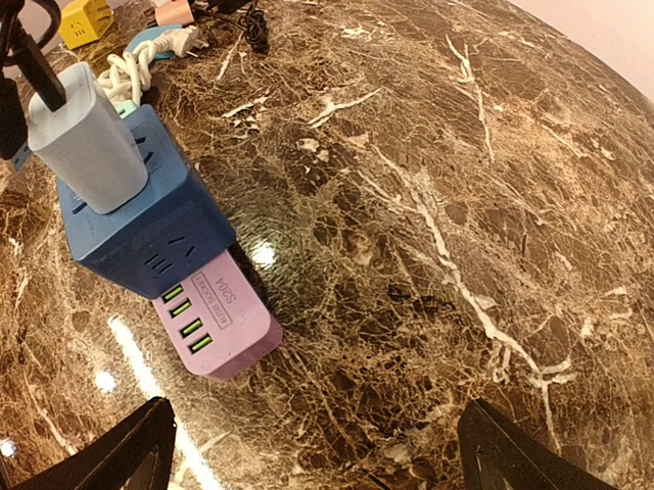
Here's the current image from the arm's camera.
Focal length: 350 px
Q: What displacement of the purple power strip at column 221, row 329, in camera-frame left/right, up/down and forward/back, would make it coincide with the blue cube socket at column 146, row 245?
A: 24 millimeters left, then 39 millimeters up, then 27 millimeters back
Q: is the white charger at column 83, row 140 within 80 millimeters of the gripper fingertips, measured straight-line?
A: No
